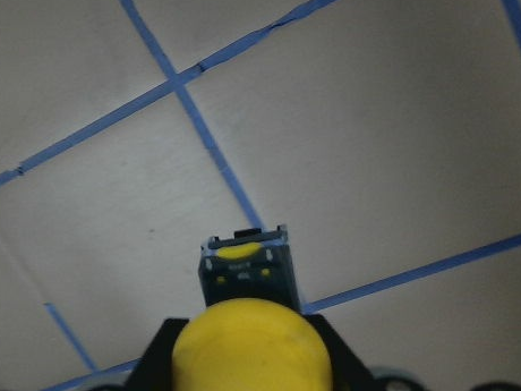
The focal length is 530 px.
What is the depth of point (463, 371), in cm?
48.5
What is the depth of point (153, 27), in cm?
41.9
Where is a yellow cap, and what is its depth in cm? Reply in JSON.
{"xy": [252, 364], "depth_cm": 12.9}
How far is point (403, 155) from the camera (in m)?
0.419
